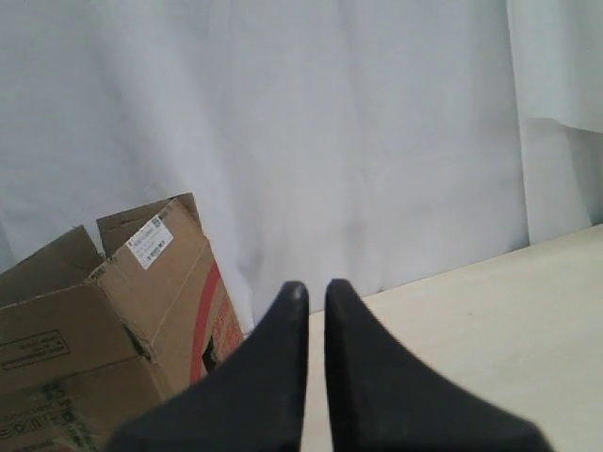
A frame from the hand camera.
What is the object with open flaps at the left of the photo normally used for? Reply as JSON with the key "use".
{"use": "storing or shipping items"}
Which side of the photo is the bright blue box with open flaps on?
The left, but it's brown, not blue.
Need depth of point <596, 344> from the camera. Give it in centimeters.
48.2
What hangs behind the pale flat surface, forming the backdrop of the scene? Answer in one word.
Curtain
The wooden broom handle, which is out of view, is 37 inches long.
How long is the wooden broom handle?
The wooden broom handle is 37 inches long.
